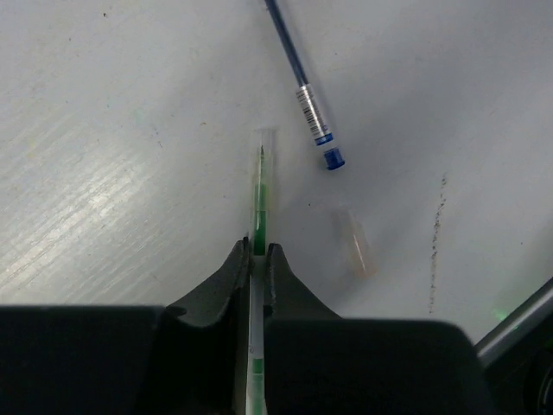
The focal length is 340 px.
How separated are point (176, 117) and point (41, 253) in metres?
0.081

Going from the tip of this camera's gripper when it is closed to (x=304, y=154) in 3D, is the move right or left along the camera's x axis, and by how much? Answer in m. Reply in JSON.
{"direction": "right", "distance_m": 0.019}

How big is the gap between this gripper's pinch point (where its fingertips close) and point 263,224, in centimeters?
1.1

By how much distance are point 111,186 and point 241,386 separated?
0.100m

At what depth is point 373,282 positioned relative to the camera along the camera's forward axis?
6.38 inches

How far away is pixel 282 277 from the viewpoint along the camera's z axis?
0.338 ft

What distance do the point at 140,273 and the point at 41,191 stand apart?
0.052 m

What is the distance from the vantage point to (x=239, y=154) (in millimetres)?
145

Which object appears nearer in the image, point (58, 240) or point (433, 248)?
point (58, 240)

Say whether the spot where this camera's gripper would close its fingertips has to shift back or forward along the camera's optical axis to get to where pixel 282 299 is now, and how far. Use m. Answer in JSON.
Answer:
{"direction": "back", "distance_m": 0.063}

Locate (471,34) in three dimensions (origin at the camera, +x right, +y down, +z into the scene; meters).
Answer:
(0.088, -0.079, 0.150)

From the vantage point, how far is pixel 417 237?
6.36 inches

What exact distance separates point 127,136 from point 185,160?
0.025 meters

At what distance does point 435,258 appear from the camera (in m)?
0.164

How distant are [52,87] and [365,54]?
129 mm

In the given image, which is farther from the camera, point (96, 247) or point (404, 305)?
point (404, 305)

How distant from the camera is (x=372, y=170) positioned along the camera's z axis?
154 millimetres

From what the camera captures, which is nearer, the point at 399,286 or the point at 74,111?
the point at 74,111

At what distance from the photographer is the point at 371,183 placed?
0.154 metres

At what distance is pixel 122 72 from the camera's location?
0.134 metres

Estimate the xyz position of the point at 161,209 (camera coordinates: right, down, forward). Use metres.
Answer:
(-0.049, 0.000, 0.144)

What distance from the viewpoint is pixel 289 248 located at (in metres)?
0.154

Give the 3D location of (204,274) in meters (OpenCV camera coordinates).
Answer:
(-0.032, 0.029, 0.151)

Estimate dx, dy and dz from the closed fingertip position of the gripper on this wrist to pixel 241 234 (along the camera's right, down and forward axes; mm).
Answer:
(-9, -7, 1)

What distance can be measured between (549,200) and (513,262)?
0.036 metres
